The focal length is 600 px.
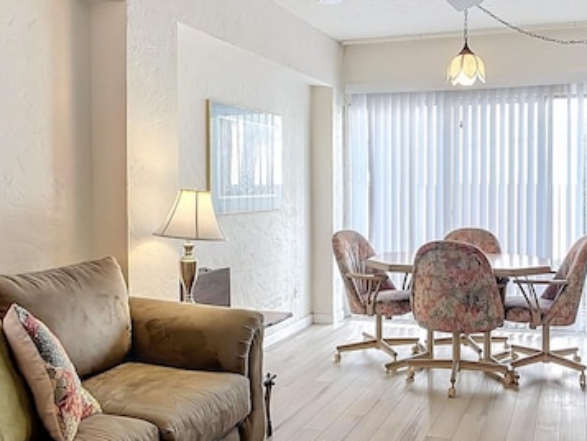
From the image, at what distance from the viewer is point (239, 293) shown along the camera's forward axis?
457cm

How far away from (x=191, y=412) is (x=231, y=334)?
0.45 m

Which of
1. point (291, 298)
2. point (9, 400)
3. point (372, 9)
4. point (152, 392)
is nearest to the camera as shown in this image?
point (9, 400)

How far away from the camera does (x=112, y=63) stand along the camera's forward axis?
3.19 m

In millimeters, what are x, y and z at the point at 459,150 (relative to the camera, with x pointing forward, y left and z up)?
(5511, -1591, 668)

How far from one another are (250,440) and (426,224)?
3.44m

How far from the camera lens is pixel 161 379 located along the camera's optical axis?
2.62 meters

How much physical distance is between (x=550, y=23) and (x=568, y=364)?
280 centimetres

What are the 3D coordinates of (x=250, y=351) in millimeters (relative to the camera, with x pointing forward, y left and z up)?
(2794, 179, -585)

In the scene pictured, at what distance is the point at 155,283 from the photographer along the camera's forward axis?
3399 mm

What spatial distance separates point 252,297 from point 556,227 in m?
2.76

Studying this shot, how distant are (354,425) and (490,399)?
2.97 ft

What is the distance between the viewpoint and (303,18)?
190 inches

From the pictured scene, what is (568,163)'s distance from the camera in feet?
16.7

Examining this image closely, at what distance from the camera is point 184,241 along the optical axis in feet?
11.5

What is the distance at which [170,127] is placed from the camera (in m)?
3.47

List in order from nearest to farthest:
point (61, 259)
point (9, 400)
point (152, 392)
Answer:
1. point (9, 400)
2. point (152, 392)
3. point (61, 259)

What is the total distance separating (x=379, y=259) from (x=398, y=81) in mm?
1973

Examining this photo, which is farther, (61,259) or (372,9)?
(372,9)

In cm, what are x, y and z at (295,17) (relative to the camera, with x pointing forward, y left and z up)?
(475, -2, 163)

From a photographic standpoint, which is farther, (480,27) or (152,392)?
(480,27)

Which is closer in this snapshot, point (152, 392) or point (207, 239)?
point (152, 392)

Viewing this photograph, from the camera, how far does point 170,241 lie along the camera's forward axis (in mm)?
3487
